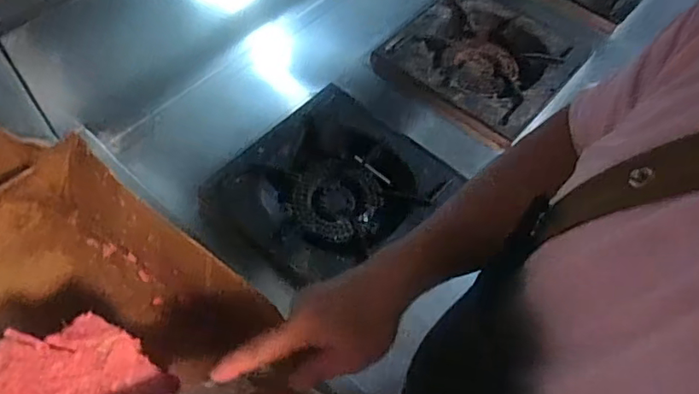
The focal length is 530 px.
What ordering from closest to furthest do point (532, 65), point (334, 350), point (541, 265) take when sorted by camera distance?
point (541, 265), point (334, 350), point (532, 65)

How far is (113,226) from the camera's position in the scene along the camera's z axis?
2.133 feet

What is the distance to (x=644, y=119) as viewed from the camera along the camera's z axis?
0.27 meters

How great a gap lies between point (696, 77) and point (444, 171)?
0.56m

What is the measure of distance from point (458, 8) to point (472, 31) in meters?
0.06

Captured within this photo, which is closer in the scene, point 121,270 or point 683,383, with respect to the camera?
point 683,383

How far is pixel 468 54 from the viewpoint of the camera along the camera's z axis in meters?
1.01

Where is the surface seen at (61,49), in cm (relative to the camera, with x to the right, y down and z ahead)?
(-39.7, -20.3, 70.8)

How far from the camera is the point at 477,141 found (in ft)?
2.85

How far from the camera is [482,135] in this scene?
875mm

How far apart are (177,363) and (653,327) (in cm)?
51.3

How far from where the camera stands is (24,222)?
0.67 m

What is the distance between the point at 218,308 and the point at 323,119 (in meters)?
0.37

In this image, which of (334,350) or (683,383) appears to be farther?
(334,350)

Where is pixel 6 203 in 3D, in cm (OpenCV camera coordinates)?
(-44.8, 0.9, 67.1)

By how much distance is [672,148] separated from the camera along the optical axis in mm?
242

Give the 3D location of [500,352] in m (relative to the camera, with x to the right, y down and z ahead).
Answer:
(0.084, 0.087, 0.299)

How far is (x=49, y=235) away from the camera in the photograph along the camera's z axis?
0.67m

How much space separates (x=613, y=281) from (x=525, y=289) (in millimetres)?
62

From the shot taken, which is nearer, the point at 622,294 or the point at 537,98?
the point at 622,294

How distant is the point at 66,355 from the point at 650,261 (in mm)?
482

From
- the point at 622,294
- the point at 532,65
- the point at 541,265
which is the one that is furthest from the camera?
the point at 532,65

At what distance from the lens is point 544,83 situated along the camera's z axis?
927 millimetres
